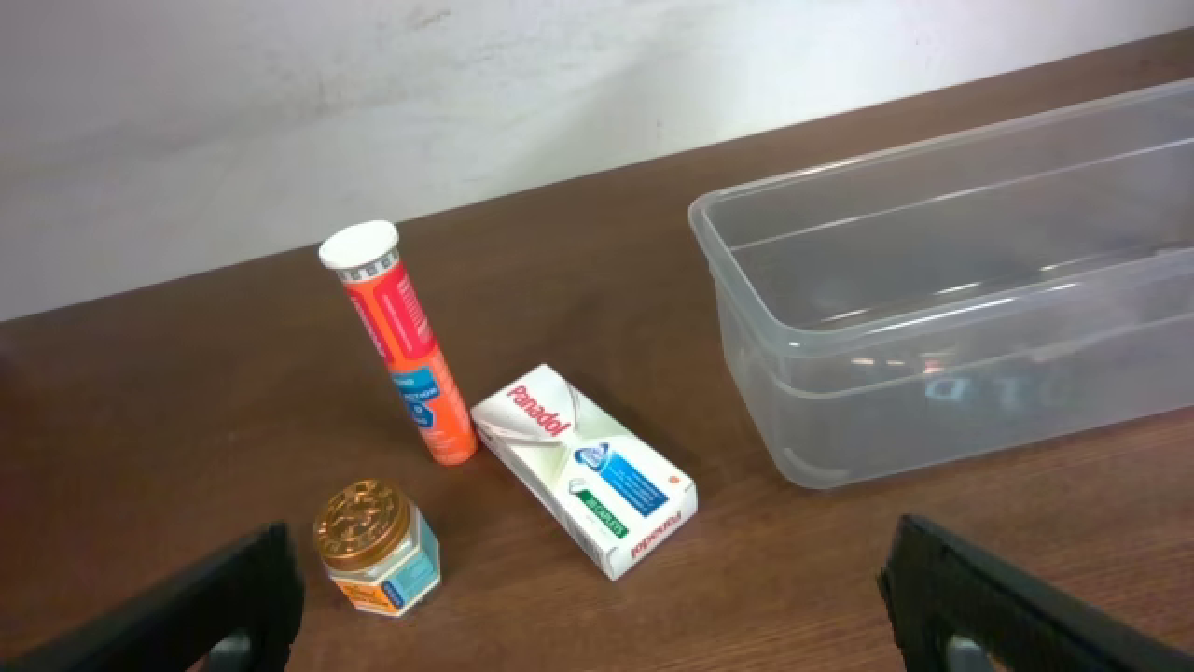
**Question:** Which side of the image, left or right, is nearer to the little gold-lidded jar at (375, 540)?
**Answer:** left

**Question:** Between saying the little gold-lidded jar at (375, 540) is on the photo's right and saying it is on the photo's left, which is the mistake, the first or the second?
**Answer:** the first

